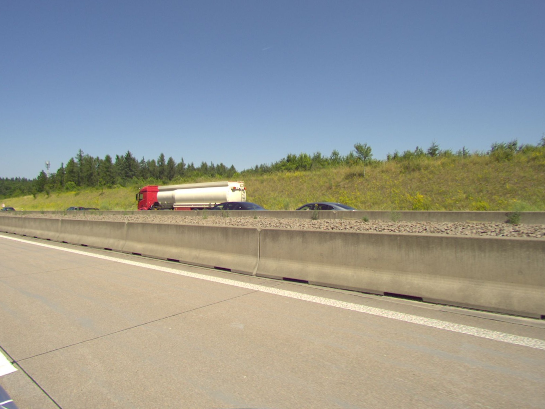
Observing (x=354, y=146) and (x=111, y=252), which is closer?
(x=111, y=252)

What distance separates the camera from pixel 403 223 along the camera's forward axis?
763 centimetres

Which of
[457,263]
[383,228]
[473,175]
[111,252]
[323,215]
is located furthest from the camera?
[473,175]

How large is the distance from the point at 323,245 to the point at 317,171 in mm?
35814

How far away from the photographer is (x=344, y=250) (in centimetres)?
635

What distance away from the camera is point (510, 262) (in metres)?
4.98

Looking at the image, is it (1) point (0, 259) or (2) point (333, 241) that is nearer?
(2) point (333, 241)

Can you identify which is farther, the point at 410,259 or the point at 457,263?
the point at 410,259

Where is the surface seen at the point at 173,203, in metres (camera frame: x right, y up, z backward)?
(-9.40, 0.04, -31.71)

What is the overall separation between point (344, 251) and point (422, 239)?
4.37ft

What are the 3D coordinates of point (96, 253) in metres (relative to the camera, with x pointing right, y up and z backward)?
(-5.97, -1.62, -11.15)

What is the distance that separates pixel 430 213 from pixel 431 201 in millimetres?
21653

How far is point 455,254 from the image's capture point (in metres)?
5.36

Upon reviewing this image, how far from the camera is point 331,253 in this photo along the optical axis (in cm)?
647

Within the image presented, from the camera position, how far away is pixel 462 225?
281 inches

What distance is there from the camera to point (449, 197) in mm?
27807

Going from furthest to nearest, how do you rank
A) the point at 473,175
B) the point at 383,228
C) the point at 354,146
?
the point at 354,146, the point at 473,175, the point at 383,228

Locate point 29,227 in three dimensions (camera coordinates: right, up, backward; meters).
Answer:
(-13.26, -1.25, -17.66)

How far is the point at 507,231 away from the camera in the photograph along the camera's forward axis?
6.20m

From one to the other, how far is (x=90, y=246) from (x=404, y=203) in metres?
24.7

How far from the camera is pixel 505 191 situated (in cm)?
2619

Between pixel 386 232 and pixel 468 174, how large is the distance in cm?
2645

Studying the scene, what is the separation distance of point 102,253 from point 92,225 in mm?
2240
